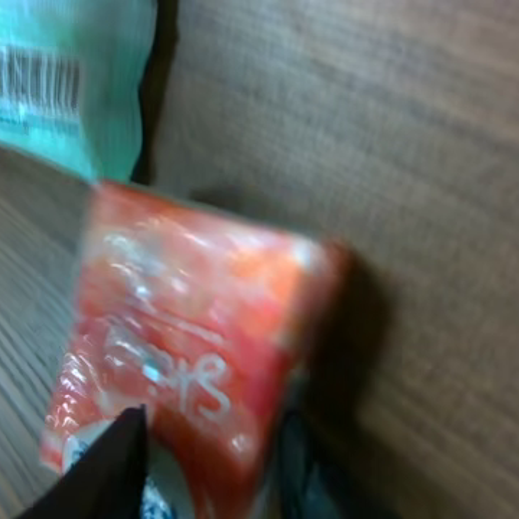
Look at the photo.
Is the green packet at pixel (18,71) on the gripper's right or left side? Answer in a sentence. Relative to the end effector, the green packet at pixel (18,71) falls on the left.
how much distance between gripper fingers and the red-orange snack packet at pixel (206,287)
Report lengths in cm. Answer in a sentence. Measured at the fingertips, my distance to the red-orange snack packet at pixel (206,287) is 3.0cm.
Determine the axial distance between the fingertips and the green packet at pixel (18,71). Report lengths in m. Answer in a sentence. Measured along the approach axis, the fingertips are short of the green packet at pixel (18,71) by 0.059m.
